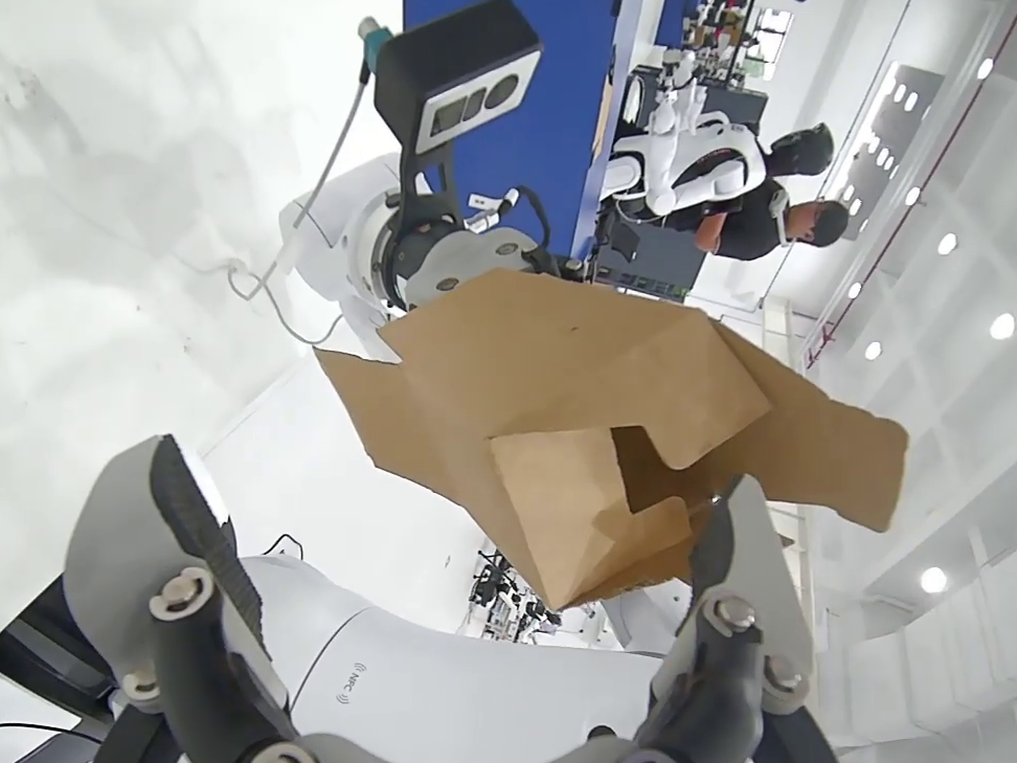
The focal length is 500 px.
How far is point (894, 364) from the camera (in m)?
5.50
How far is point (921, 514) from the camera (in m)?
4.83
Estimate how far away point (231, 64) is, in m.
0.35
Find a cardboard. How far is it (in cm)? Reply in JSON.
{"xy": [588, 421], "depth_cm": 13.7}
